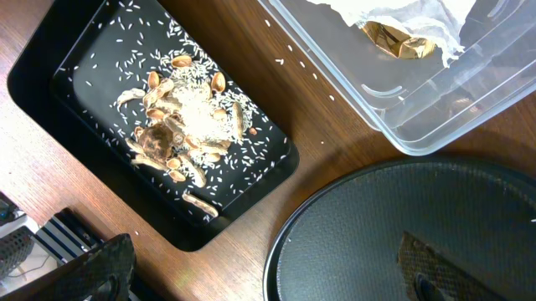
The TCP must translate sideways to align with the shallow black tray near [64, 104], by twenty-four centimetres to the left.
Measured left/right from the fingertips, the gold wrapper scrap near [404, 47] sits twelve centimetres to the right.
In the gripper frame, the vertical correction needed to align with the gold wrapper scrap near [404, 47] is five centimetres up.
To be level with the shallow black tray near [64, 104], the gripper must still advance twenty-four centimetres.
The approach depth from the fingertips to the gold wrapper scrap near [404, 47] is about eighteen centimetres.
